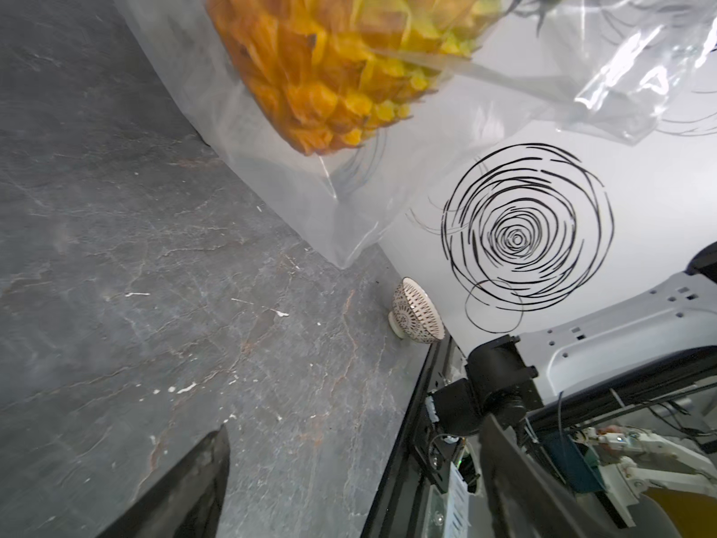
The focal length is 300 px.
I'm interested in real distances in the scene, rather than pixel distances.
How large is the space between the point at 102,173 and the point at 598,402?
875 mm

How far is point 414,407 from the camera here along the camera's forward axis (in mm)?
421

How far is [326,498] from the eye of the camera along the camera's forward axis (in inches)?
9.61

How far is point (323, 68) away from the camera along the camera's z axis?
0.400ft

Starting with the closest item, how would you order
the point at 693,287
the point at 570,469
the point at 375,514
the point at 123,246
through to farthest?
1. the point at 123,246
2. the point at 375,514
3. the point at 693,287
4. the point at 570,469

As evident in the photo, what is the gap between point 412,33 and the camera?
0.119 meters

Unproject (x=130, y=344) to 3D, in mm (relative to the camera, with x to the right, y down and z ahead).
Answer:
(-151, 46, 194)

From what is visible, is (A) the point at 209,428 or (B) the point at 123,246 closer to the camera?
(A) the point at 209,428

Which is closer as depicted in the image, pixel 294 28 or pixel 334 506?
pixel 294 28

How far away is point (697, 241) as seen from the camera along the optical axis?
0.561 m

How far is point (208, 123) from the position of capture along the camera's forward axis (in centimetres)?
36.8

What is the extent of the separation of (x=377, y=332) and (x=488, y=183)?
408mm

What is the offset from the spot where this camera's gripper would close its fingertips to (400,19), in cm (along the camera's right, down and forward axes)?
(1.8, -14.1, 2.2)

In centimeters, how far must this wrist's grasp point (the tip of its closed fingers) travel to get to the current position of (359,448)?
23.9

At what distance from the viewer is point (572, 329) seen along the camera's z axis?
1.211 ft

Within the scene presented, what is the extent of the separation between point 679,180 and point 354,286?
606mm

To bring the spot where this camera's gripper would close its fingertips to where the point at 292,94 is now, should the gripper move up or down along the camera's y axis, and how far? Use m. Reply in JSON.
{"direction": "up", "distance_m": 0.121}

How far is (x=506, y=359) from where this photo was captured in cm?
38.3

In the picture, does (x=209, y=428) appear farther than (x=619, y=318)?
No

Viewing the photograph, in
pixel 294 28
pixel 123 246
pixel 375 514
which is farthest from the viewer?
pixel 375 514

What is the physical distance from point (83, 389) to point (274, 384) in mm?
132

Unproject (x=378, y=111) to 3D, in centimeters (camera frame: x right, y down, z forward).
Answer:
(0.9, -6.6, 13.5)

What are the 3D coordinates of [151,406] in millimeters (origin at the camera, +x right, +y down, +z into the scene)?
(-130, 80, 184)

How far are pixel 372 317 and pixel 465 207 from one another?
1.167 feet

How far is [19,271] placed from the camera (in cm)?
16.8

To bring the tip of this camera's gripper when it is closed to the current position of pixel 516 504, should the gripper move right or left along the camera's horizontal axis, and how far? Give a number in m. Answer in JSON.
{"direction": "right", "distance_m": 0.042}

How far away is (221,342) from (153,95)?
11.89 inches
